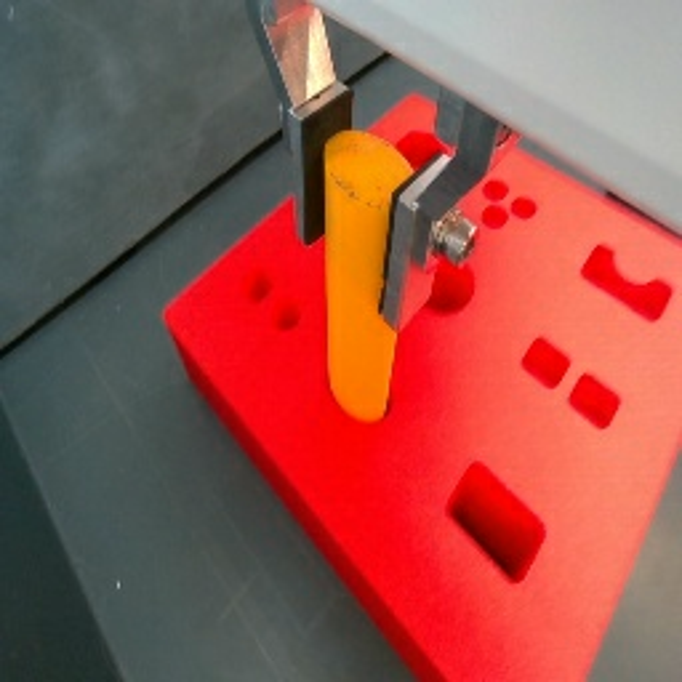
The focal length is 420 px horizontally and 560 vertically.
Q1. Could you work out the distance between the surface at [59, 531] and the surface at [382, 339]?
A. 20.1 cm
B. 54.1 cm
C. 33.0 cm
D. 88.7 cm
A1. A. 20.1 cm

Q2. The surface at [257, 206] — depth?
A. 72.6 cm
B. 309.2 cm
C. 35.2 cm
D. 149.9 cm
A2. C. 35.2 cm

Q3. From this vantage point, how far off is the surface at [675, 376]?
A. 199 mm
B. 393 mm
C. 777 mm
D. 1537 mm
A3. A. 199 mm

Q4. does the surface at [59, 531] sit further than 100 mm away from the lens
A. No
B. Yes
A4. B. Yes

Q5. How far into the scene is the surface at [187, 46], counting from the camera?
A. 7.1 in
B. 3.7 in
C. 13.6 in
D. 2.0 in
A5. C. 13.6 in

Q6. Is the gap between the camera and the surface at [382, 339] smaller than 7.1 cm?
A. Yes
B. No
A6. B. No

